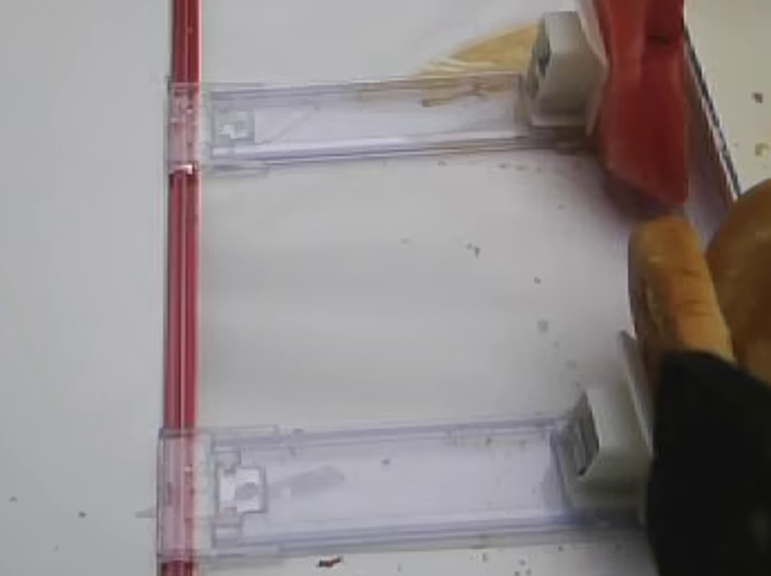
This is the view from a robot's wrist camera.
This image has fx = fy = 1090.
Query: Which side, right or left, should the arm veer to deliberately nudge the red strip at pixel (184,193)?
Result: left
Query: If a laser pointer held at the tomato slice at pixel (640,132) put its dot on the red strip at pixel (184,193), in which direction across the image was it shining, right or left?
Result: left
Query: If the gripper moved sideways into the tomato slice at pixel (640,132), which side of the gripper, right or left, would trail behind the contact, as the camera sees it?
Result: left
